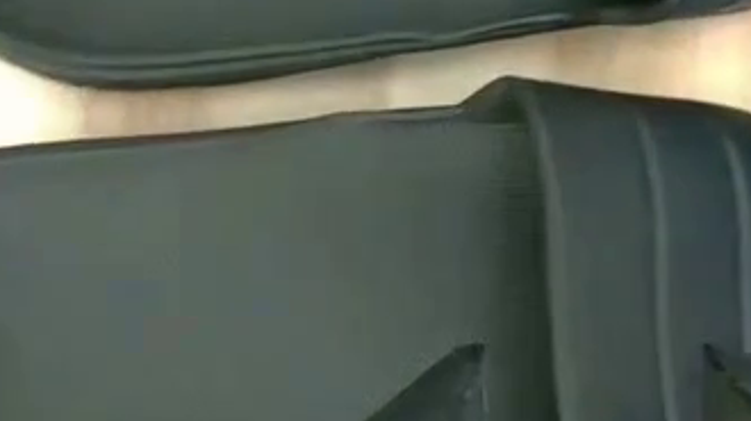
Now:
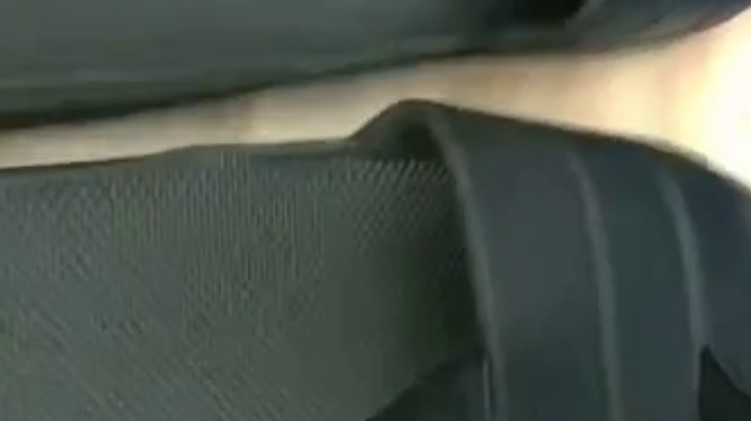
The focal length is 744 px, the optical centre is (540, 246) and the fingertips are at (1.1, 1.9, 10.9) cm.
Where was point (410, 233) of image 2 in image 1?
[504, 190]
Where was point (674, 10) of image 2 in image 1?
out of view
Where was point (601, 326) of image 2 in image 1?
[657, 281]
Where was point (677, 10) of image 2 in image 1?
out of view
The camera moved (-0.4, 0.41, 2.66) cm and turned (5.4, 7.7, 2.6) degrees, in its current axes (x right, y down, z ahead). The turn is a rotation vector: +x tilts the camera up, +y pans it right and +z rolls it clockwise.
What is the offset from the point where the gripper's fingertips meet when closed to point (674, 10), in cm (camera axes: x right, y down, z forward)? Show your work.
Match in image 1: out of view, so can't triangulate
Depth ≈ 15.7 cm
Right of the camera = (x − centre x) × depth / focal length = (674 − 540) × 15.7 / 744 = 2.8 cm
Down from the camera = (y − centre y) × depth / focal length = (10 − 246) × 15.7 / 744 = -5.0 cm
From the fingertips = (right, down, depth) − fingertips = (2.8, -5.0, 15.7) − (1.1, 1.9, 10.9) = (1.7, -6.9, 4.8) cm
Would closing now pinch that exact spot? no
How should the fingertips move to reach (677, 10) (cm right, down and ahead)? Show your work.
Match in image 1: out of view, so can't triangulate
Depth ≈ 15.7 cm
Right of the camera = (x − centre x) × depth / focal length = (677 − 540) × 15.7 / 744 = 2.9 cm
Down from the camera = (y − centre y) × depth / focal length = (10 − 246) × 15.7 / 744 = -5.0 cm
From the fingertips = (right, down, depth) − fingertips = (2.9, -5.0, 15.7) − (1.1, 1.9, 10.9) = (1.8, -6.9, 4.8) cm
Would closing now pinch that exact spot? no
